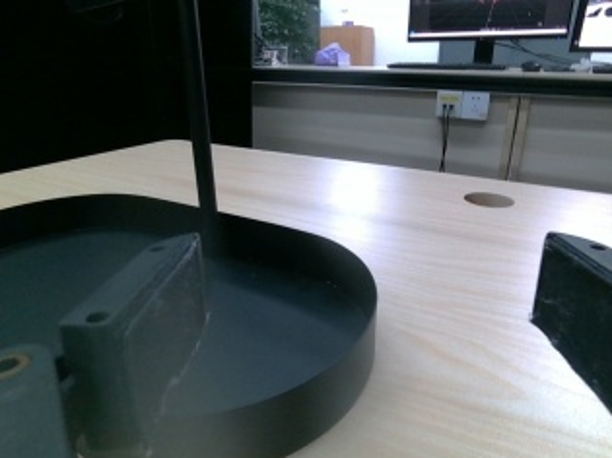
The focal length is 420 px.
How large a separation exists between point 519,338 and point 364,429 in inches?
4.07

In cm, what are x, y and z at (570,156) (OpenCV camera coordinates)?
(79.6, -22.0, 121.5)

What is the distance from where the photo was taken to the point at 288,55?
195.0 cm

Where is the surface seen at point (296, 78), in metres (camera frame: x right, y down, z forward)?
(-0.034, -0.562, 1.577)

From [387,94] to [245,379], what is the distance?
4.671 feet

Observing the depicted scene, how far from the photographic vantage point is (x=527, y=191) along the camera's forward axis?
0.443 m

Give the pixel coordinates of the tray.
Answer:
(331, 354)

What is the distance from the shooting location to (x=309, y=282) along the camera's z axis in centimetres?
26.5

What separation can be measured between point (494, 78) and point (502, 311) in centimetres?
118.5

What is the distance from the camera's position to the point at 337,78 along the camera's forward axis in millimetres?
1483

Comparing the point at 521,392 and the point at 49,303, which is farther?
the point at 49,303

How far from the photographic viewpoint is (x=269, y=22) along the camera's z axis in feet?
5.999

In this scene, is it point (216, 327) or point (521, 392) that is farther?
point (216, 327)

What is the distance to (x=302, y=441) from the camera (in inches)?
6.14

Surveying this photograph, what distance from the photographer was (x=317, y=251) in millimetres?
259

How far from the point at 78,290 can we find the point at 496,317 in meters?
0.250

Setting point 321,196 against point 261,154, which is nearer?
point 321,196

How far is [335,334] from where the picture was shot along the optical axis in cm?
21.6
